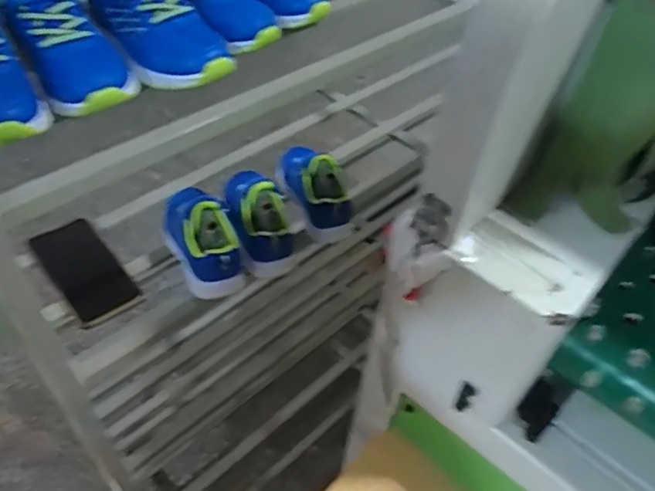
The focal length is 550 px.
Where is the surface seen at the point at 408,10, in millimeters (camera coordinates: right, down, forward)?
(111, -320, 747)

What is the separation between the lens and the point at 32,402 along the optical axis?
135.3cm

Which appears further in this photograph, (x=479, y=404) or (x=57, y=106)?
(x=479, y=404)

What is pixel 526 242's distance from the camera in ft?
1.464

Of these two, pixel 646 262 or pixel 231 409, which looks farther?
pixel 231 409

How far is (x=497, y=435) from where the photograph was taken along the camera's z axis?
507 millimetres

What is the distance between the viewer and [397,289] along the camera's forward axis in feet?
1.533

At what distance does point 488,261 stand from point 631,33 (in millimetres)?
192

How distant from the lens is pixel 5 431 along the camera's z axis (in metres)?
1.311

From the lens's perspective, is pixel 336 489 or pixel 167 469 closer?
pixel 336 489

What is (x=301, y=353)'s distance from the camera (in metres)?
1.354

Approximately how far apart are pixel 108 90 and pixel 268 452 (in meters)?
1.075

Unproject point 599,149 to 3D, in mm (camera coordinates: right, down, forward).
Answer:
(220, -78, 445)

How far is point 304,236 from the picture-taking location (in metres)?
0.689

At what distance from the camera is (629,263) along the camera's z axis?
0.504 meters

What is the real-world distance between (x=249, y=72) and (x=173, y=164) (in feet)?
0.529

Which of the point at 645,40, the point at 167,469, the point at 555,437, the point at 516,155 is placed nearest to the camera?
the point at 645,40

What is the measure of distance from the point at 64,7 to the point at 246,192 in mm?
263

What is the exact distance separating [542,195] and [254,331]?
77.6 cm

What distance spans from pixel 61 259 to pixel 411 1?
0.620 m

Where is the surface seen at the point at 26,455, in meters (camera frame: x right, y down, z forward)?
(-0.699, 0.487, 1.275)

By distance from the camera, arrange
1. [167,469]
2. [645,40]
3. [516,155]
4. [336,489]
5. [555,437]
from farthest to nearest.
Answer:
[167,469] > [336,489] > [555,437] > [516,155] > [645,40]

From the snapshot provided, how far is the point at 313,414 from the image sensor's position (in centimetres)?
132.7
